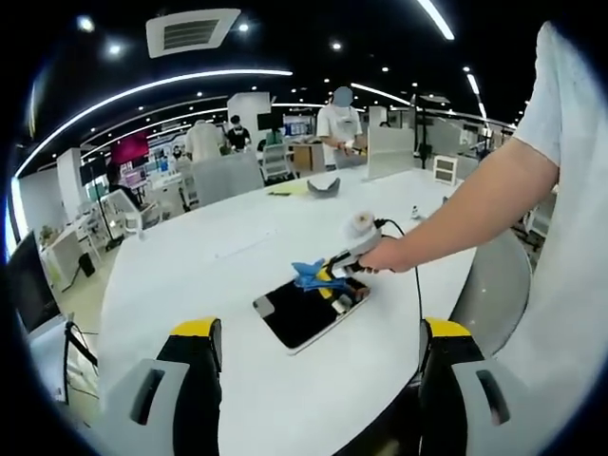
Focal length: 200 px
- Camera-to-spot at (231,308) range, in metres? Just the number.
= 0.41
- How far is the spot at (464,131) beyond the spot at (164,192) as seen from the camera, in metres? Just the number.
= 1.75
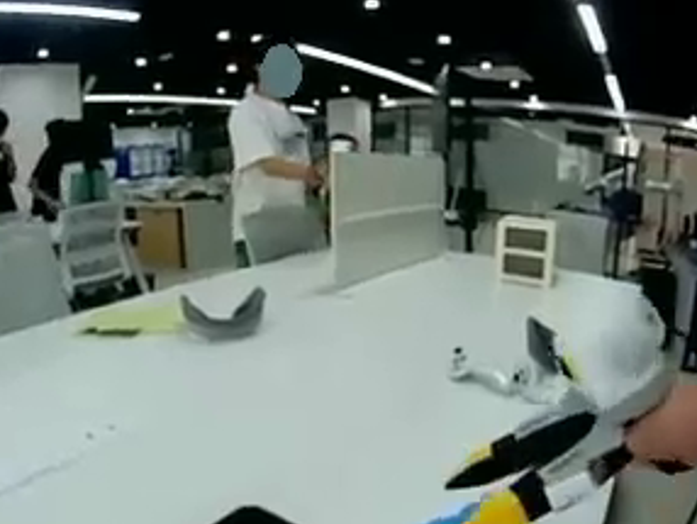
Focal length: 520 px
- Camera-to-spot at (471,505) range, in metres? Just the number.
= 0.48
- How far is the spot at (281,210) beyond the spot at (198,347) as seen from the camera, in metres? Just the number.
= 0.96
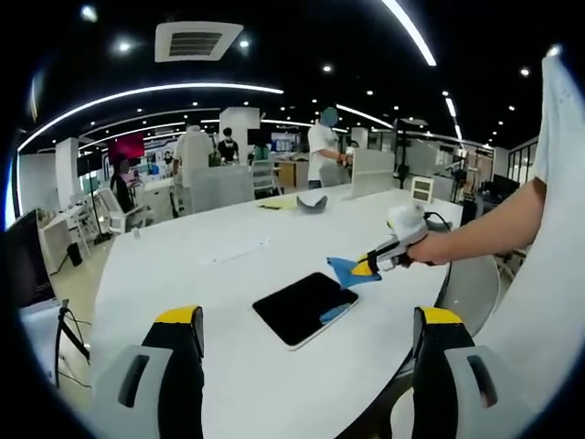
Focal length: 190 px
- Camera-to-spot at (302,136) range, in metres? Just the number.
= 5.71
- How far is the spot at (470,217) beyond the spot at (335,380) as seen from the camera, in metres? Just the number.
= 2.23
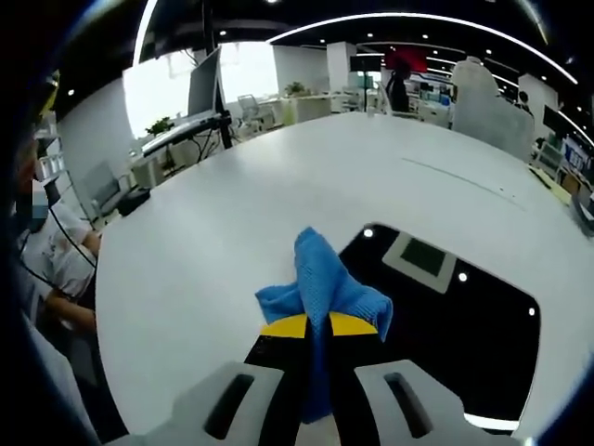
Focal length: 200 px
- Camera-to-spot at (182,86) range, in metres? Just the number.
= 2.71
